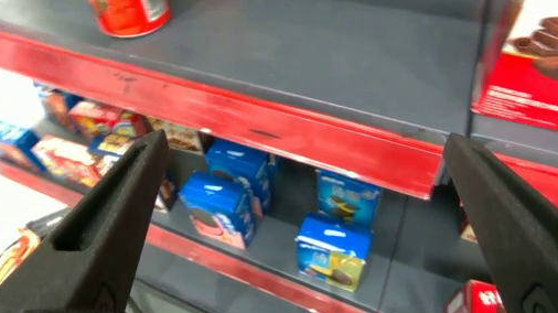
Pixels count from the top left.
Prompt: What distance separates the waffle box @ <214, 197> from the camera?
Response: 56.0 cm.

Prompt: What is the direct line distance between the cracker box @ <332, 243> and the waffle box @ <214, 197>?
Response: It's about 19.4 cm.

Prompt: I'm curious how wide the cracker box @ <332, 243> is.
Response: Maybe 9.9 cm.

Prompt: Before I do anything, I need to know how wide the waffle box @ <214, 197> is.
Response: I'd estimate 12.6 cm.

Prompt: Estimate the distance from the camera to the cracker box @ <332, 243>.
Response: I'd say 49.3 cm.

